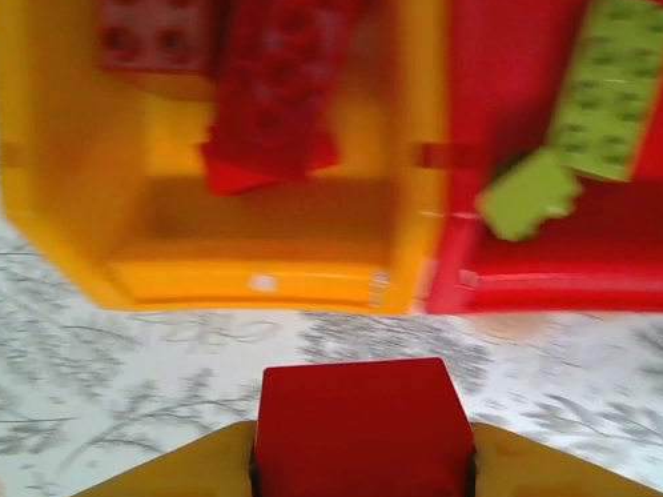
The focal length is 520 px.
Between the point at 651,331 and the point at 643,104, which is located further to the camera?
the point at 651,331

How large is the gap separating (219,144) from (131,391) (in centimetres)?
13.0

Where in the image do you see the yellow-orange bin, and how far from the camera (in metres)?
(56, 168), 0.155 metres

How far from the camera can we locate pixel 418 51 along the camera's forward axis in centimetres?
13.5

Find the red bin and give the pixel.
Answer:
(495, 103)

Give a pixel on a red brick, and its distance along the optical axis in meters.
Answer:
(364, 436), 0.080 meters

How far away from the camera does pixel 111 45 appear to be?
0.154 metres

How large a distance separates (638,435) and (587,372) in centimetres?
3.9

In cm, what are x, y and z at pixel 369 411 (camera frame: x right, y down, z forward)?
(0.6, 2.7, 8.4)

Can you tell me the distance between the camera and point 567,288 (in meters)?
0.178

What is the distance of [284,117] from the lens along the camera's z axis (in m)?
0.163

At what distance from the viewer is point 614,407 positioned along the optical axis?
22.4cm

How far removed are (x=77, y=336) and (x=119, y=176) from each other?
3.28 inches

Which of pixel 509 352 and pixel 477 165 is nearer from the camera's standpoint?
pixel 477 165

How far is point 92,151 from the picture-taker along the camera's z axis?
0.566 feet

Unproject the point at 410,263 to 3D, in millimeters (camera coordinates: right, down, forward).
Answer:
(25, 5, 160)

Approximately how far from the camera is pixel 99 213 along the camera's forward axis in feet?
0.586

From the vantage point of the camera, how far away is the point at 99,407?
23.5cm

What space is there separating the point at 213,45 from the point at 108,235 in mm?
75

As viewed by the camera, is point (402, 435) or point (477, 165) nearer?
point (402, 435)
